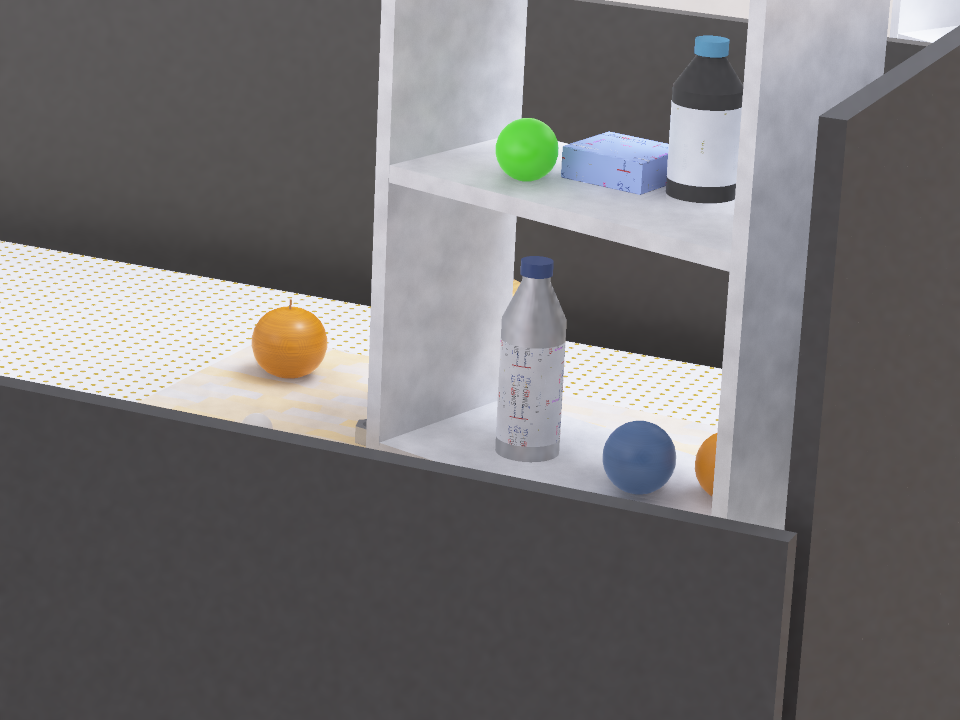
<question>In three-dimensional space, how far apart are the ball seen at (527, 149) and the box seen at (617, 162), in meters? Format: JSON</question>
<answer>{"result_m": 0.08}</answer>
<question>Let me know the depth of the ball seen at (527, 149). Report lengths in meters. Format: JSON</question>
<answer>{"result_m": 2.60}</answer>
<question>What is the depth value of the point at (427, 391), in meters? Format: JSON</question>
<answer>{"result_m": 2.79}</answer>
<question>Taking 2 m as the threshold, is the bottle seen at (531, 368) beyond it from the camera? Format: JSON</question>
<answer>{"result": true}</answer>
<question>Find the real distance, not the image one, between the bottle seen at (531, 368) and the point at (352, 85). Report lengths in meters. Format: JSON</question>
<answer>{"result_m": 0.65}</answer>
